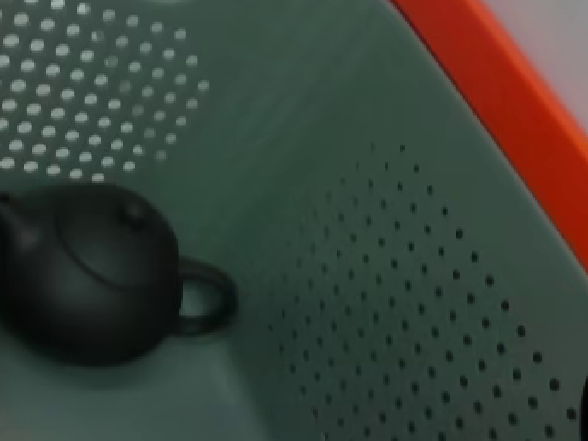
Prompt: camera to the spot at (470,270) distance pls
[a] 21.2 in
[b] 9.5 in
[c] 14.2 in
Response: c

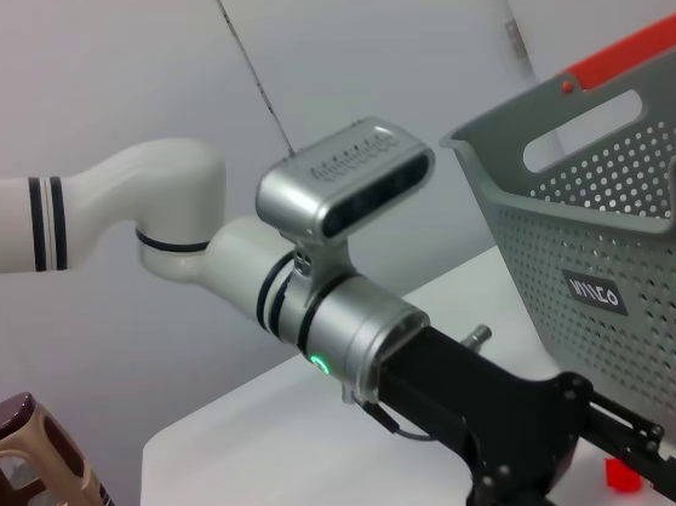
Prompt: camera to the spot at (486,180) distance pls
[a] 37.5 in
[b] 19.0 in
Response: b

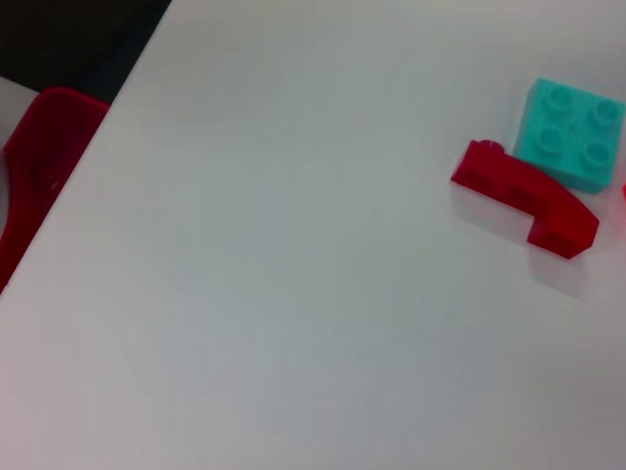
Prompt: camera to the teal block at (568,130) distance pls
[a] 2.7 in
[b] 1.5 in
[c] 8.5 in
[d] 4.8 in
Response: c

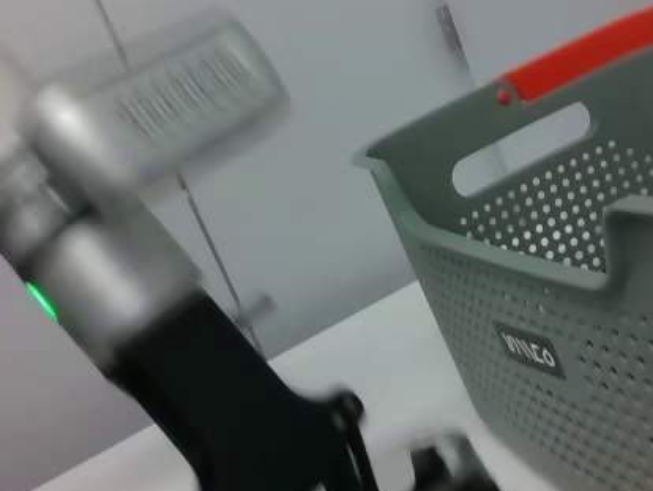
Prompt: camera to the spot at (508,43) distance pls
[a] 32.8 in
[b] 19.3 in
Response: a

